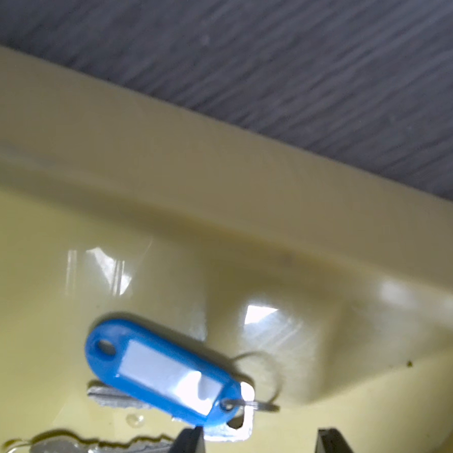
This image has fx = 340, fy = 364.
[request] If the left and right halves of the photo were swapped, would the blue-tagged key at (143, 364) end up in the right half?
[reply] Yes.
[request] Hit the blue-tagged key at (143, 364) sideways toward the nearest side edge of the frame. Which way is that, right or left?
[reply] Left.
